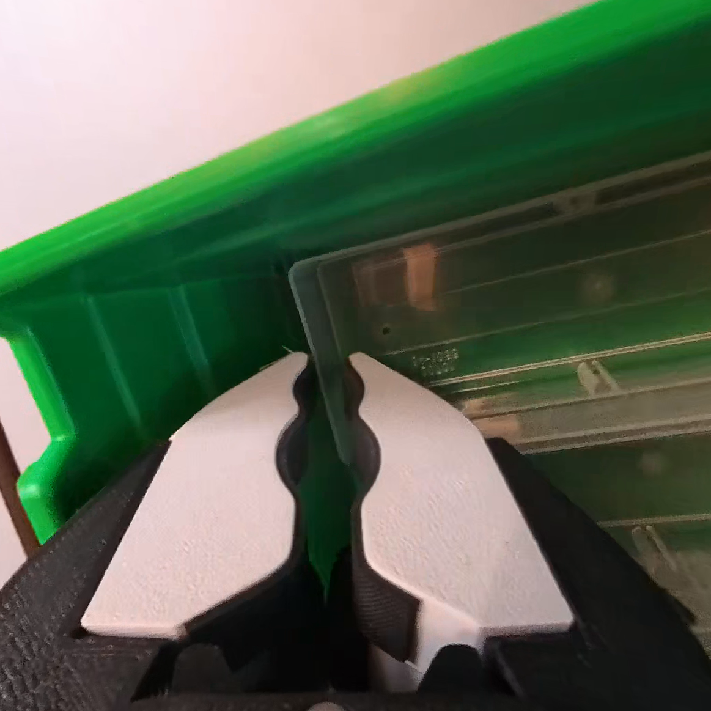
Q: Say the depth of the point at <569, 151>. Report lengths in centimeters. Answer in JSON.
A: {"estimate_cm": 8.0}
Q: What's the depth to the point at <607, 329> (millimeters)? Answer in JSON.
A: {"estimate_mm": 147}
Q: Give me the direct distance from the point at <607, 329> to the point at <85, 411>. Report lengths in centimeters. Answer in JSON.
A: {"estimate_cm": 13.7}
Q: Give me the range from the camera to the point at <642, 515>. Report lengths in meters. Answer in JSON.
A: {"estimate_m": 0.158}
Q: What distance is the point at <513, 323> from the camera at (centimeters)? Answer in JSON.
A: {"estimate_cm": 15.2}
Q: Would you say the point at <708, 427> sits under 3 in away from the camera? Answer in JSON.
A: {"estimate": false}
